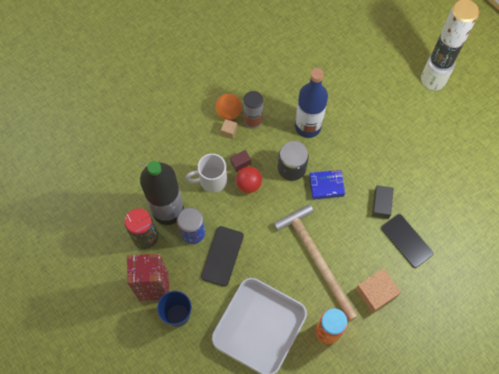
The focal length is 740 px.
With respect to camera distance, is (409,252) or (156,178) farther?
(409,252)

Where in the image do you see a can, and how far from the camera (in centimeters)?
(253, 109), 198.2 centimeters

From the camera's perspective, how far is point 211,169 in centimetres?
205.2

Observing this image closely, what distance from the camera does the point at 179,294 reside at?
1.843 meters

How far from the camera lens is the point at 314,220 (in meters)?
2.004

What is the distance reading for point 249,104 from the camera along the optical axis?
1.977 m

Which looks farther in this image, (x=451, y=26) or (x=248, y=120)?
(x=248, y=120)

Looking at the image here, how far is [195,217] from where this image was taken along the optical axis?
6.163 feet

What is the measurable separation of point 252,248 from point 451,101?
721mm

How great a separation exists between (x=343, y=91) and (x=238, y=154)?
0.372 metres

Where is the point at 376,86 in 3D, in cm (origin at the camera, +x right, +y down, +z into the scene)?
(36.9, -29.2, 214.7)

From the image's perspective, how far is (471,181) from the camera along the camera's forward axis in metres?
2.043

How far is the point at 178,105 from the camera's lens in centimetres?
212.5

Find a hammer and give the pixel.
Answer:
(316, 255)

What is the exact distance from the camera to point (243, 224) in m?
2.001

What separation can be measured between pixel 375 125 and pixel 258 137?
1.095 ft

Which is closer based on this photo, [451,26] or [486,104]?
[451,26]

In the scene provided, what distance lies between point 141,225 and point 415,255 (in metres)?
0.721

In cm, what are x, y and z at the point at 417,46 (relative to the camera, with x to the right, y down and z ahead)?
(49.6, -41.6, 219.3)
